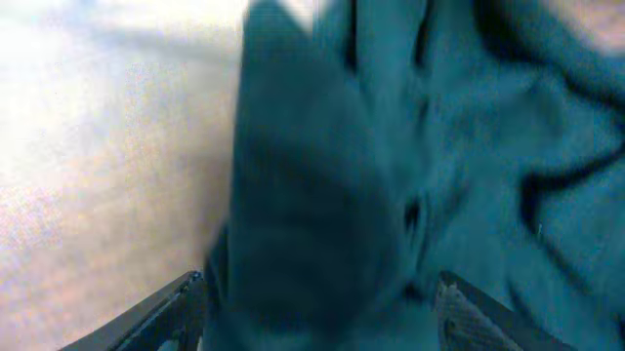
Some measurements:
Q: gripper axis vs the garment at (322, 195): inside 4 cm? Answer yes or no.
A: Yes.
